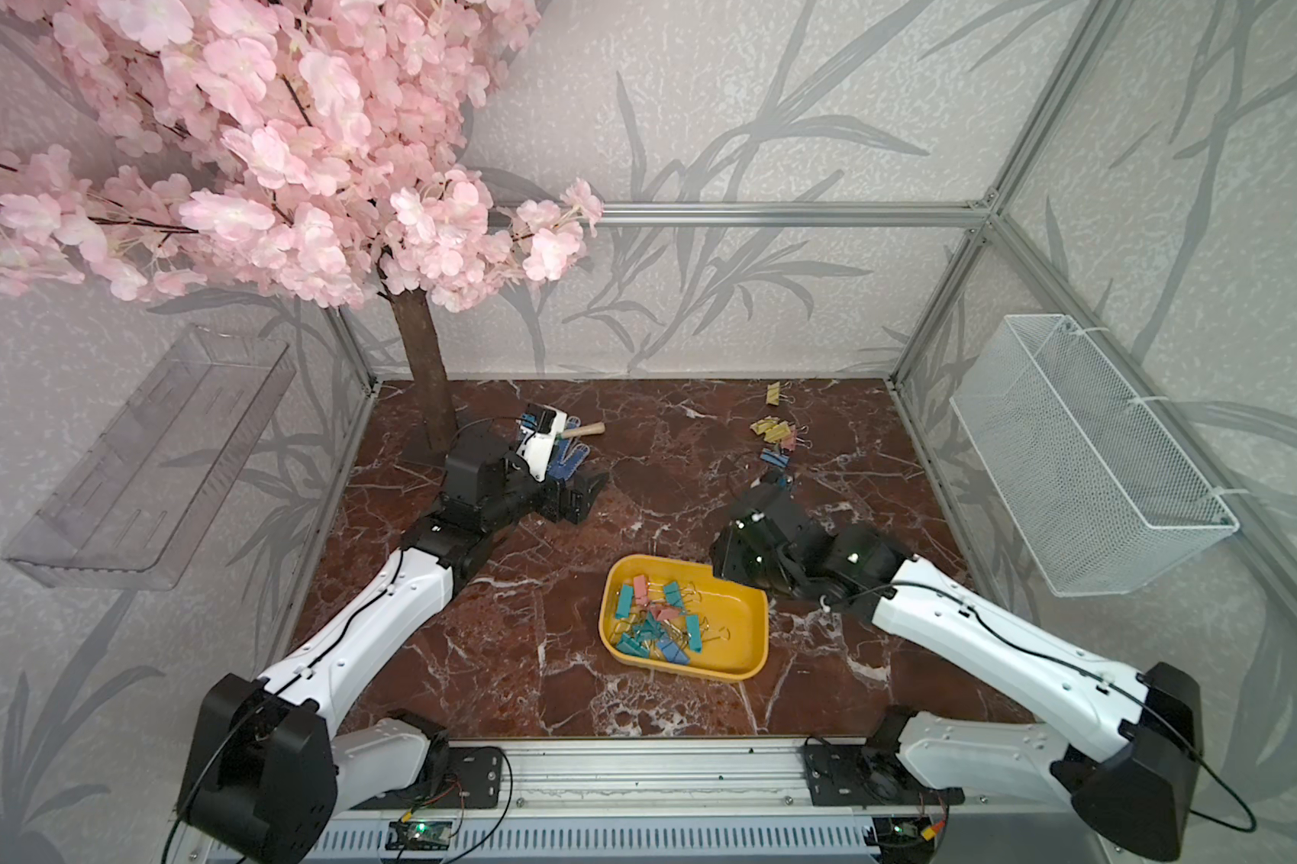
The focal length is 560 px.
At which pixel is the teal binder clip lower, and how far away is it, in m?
(627, 598), 0.891 m
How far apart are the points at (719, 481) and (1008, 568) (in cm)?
50.1
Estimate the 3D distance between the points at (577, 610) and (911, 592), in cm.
54.4
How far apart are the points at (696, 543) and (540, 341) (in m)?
0.539
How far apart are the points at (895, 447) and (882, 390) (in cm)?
16.0
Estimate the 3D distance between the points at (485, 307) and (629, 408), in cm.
35.9
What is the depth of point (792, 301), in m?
1.136
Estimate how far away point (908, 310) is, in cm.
115.0
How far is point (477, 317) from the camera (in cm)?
115.6
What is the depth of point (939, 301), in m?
1.093
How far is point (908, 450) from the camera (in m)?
1.112
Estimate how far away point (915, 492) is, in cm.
106.6
